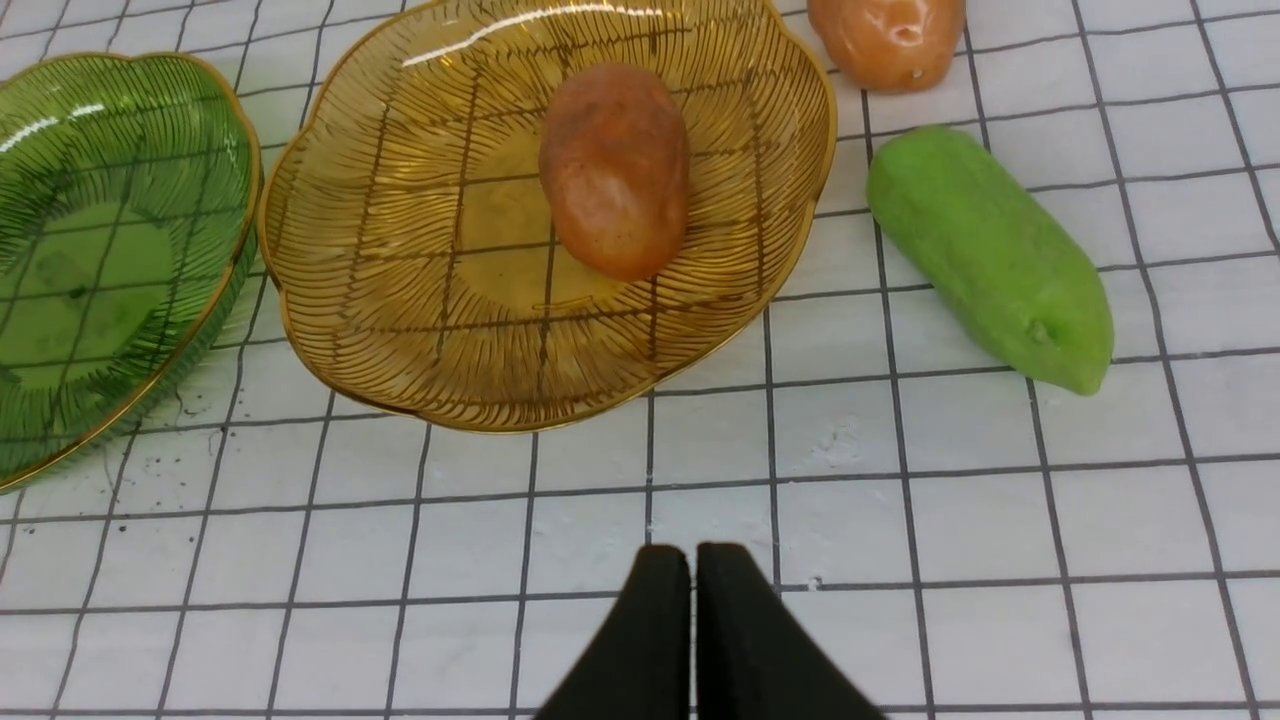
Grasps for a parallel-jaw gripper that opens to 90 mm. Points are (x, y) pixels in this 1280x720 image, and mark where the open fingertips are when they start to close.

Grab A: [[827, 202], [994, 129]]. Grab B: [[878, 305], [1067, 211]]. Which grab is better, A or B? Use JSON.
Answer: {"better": "B", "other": "slips"}

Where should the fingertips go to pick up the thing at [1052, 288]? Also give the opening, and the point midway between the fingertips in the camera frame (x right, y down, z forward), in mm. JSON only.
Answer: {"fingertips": [[897, 320], [1068, 220]], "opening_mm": 77, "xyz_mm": [125, -41, 351]}

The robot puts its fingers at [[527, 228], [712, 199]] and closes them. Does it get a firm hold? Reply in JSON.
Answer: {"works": true}

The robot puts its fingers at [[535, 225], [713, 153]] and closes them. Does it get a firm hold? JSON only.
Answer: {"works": true}

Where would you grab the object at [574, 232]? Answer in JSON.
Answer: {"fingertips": [[530, 184], [711, 162]]}

